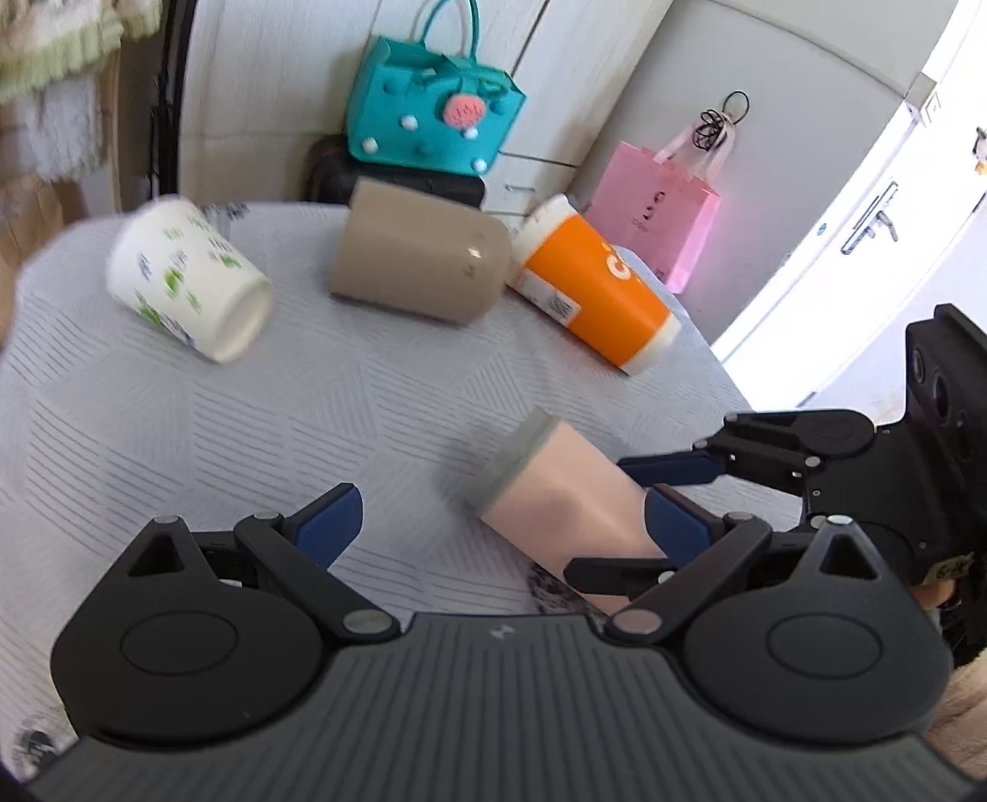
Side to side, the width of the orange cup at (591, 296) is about 7 centimeters.
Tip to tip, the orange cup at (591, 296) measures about 14 centimeters.
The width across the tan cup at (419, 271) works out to 7 centimeters.
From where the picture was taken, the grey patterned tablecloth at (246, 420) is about 21 centimeters away.
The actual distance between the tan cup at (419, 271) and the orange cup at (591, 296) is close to 13 centimeters.
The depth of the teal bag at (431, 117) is 70 centimeters.
